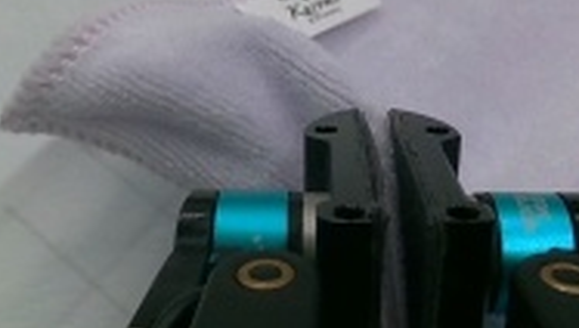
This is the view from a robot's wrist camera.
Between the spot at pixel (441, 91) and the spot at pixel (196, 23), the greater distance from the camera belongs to the spot at pixel (441, 91).
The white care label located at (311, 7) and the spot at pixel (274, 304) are 9.8 cm apart.
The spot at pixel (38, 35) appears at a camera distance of 15.8 cm.
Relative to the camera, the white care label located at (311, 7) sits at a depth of 15.1 cm.
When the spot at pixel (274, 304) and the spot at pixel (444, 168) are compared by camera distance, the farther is the spot at pixel (444, 168).
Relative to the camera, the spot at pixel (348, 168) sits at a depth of 9.0 cm.
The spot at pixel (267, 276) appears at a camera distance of 7.4 cm.
